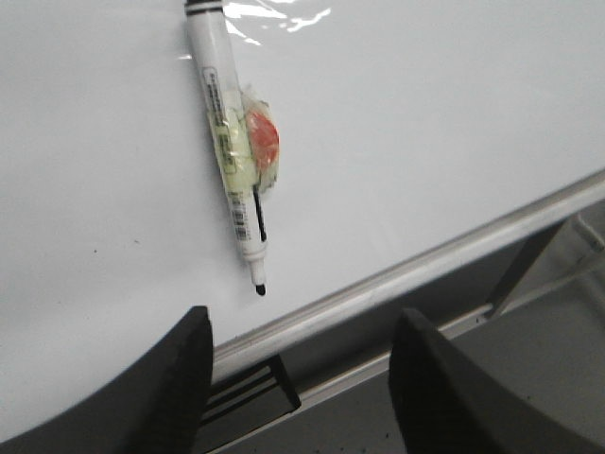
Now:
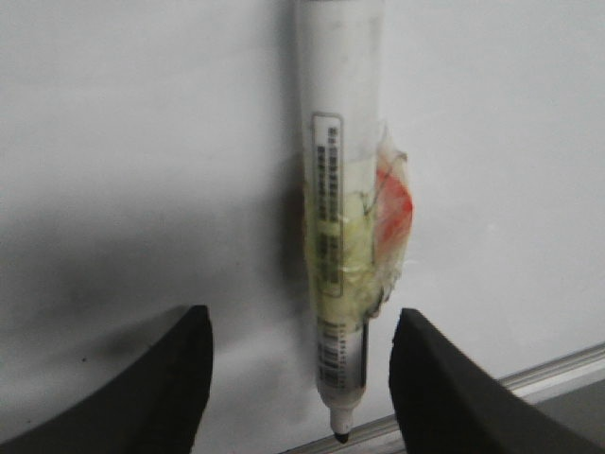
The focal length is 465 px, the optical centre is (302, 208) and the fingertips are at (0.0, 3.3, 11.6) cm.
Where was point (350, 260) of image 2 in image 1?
[236, 148]
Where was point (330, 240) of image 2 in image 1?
[223, 137]
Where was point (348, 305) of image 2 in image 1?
[241, 178]
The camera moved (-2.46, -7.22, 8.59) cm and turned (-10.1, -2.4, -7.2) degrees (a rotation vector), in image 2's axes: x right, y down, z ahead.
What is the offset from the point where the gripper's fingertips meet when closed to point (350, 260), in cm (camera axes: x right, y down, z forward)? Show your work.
Same point in image 1: (236, 148)
Lens distortion: small
Without the rotation = (236, 148) rotated by (10.1, 2.4, 7.2) degrees = (267, 56)
Parallax in y = 56 - 260 = -204 px
Pixels from centre = 56 - 208 = -152 px
Depth = (focal length * move down - pixels from centre * move ahead) / parallax = (465 * (-7.22) - (-152) * 8.59) / (-204) = (-3357.3 - (-1305.68)) / (-204) = -2051.62 / (-204) = 10.1 cm
Right of the camera = (x - centre x) * depth / focal length = (350 - 302) * 10.1 / 465 = 1.0 cm
Down from the camera = (y - centre y) * depth / focal length = (260 - 208) * 10.1 / 465 = 1.1 cm
From the fingertips = (right, down, depth) - fingertips = (1.0, 1.1, 10.1) - (0.0, 3.3, 11.6) = (1.0, -2.2, -1.5) cm
Between the fingers? no
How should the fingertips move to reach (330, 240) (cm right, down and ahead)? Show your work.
Same point in image 1: (223, 137)
Lens distortion: small
Without the rotation = (223, 137) rotated by (10.1, 2.4, 7.2) degrees = (255, 42)
Parallax in y = 42 - 240 = -198 px
Pixels from centre = 42 - 208 = -166 px
Depth = (focal length * move down - pixels from centre * move ahead) / parallax = (465 * (-7.22) - (-166) * 8.59) / (-198) = (-3357.3 - (-1425.94)) / (-198) = -1931.36 / (-198) = 9.8 cm
Right of the camera = (x - centre x) * depth / focal length = (330 - 302) * 9.8 / 465 = 0.6 cm
Down from the camera = (y - centre y) * depth / focal length = (240 - 208) * 9.8 / 465 = 0.7 cm
From the fingertips = (right, down, depth) - fingertips = (0.6, 0.7, 9.8) - (0.0, 3.3, 11.6) = (0.6, -2.6, -1.8) cm
Between the fingers? no
